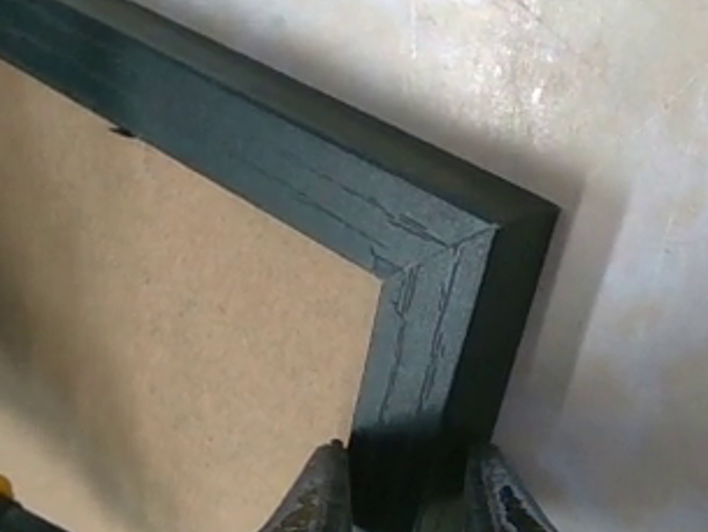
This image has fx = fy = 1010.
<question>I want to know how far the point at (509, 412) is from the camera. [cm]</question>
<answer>Approximately 14.2cm.</answer>
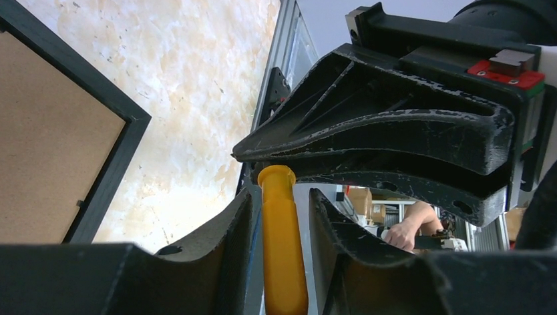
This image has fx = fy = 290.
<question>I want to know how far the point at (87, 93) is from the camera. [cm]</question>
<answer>Approximately 20.9cm.</answer>
